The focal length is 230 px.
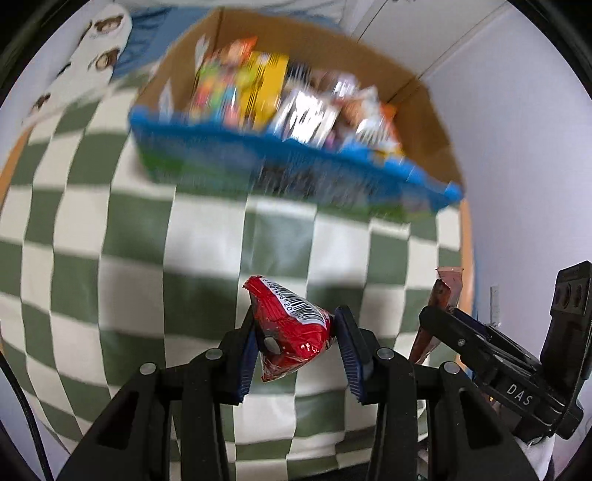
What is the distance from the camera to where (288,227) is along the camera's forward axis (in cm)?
24.7

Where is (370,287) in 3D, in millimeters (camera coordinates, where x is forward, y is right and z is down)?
(274, 94, 60)

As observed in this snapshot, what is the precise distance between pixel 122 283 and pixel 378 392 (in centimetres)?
23.3

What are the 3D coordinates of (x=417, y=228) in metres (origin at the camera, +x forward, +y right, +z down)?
(0.315, 0.188, -0.020)

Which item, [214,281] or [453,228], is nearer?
[214,281]

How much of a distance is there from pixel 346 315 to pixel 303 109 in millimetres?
212

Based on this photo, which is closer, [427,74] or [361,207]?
[361,207]

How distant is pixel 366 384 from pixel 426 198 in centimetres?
20.1

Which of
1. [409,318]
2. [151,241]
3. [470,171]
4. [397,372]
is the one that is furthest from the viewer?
[470,171]

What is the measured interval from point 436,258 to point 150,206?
40.2cm

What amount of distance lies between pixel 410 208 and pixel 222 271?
21.4cm

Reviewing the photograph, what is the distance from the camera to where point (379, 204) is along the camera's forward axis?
234 mm

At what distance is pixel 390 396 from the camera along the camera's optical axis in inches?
2.06

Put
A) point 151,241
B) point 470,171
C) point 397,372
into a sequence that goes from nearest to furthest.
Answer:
point 397,372 < point 151,241 < point 470,171

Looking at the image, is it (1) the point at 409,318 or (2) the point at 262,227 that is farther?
(1) the point at 409,318

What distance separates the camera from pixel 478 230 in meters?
1.38

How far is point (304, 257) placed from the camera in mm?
251

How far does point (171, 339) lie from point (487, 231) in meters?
1.93

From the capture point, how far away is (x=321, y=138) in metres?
0.23

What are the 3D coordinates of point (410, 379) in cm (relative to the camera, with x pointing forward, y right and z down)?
(5.8, 3.8, 4.6)

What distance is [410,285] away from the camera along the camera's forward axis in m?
0.30

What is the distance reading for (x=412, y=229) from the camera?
310mm

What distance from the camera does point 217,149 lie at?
0.15 metres
